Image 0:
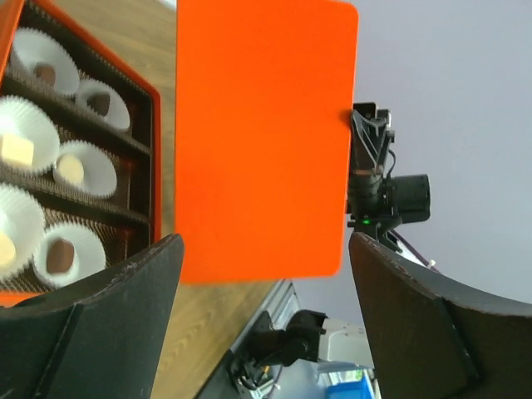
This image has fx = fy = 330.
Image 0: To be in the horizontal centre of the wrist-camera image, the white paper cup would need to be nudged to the right.
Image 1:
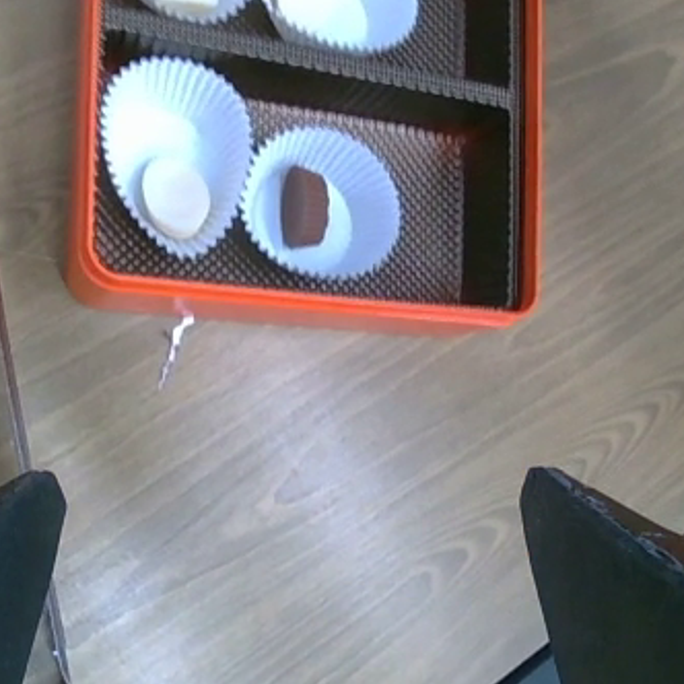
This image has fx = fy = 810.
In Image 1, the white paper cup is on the left.
